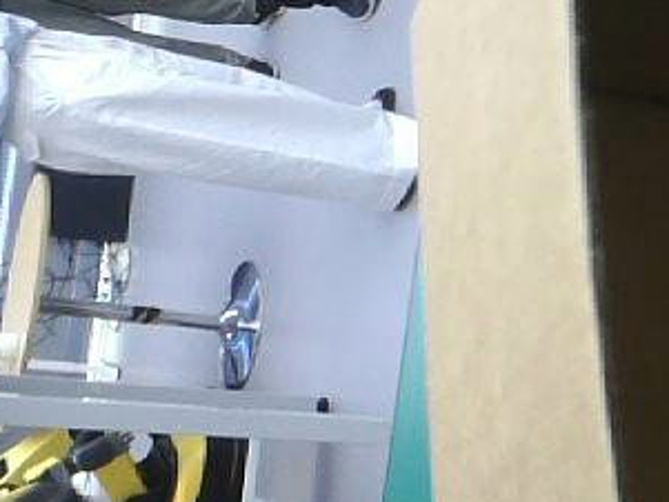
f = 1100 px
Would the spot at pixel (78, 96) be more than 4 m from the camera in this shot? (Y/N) N.
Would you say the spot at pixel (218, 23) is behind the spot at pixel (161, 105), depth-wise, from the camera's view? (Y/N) Y.
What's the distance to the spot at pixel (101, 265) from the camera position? From the look of it, the spot at pixel (101, 265) is 4.71 m from the camera.
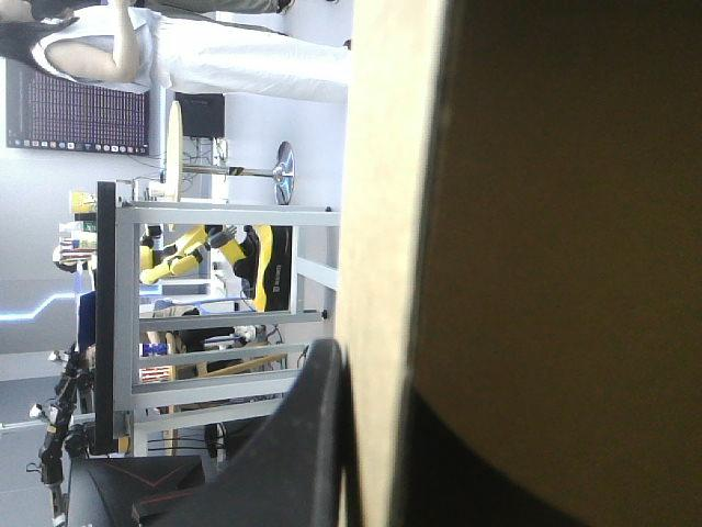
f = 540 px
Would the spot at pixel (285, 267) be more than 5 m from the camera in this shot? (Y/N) N.
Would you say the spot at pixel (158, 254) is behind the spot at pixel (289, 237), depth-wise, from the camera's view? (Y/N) Y.
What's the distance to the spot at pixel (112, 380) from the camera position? From the look of it, the spot at pixel (112, 380) is 1.42 m from the camera.
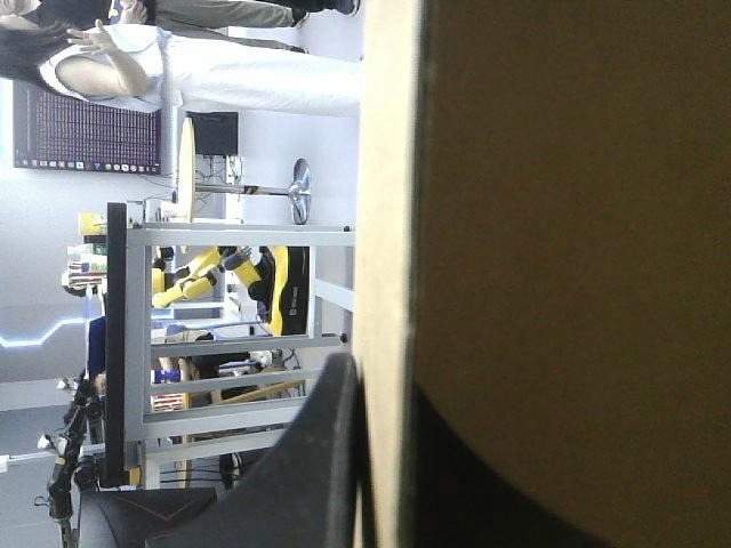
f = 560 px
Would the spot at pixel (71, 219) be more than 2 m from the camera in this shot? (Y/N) Y.
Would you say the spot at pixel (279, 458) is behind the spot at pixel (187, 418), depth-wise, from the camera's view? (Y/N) N.
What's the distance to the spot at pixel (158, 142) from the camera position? From the look of it, the spot at pixel (158, 142) is 5.03 m from the camera.
